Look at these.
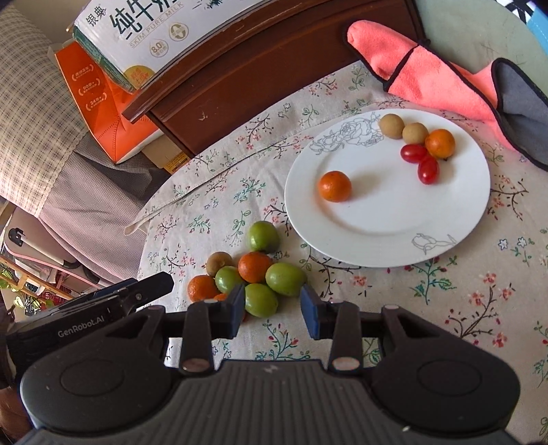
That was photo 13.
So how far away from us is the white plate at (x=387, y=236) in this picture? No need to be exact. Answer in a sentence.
Its depth is about 7 in.
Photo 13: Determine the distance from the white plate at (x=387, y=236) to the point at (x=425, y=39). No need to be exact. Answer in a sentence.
It's about 11 in.
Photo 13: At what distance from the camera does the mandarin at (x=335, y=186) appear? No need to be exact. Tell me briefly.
Roughly 9 in.
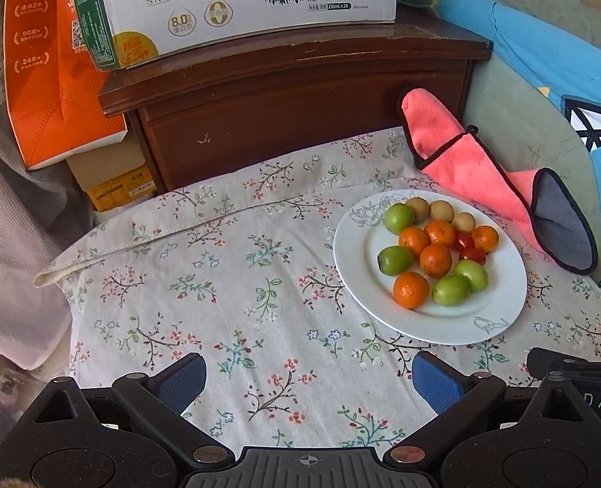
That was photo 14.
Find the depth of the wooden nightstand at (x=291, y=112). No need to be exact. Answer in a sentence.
The depth is 15 in.
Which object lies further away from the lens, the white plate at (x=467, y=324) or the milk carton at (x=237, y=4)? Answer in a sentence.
I think the milk carton.
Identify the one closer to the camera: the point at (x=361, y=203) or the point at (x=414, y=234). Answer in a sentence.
The point at (x=414, y=234) is the nearer one.
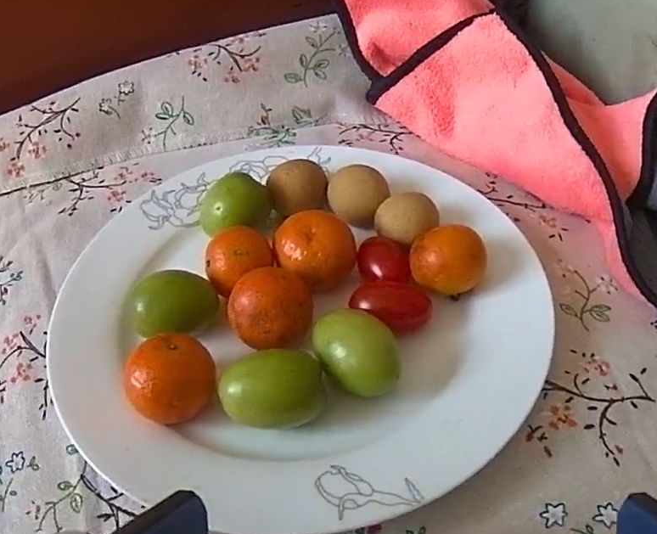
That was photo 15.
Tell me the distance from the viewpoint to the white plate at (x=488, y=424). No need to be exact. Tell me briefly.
Depth: 8 in.
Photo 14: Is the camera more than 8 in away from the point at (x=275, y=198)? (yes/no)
yes
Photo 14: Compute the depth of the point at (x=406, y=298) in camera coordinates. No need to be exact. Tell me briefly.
Roughly 11 in.
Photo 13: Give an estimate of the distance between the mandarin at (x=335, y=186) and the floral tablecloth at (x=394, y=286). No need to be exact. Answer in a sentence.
It comes to 4 in.
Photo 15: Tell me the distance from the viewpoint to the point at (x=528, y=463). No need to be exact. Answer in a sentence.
That's 8 in.
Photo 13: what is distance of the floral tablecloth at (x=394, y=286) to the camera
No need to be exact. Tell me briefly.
Close to 7 in.
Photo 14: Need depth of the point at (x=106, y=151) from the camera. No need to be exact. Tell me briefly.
Close to 17 in.
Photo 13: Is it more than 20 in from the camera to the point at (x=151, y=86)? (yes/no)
no
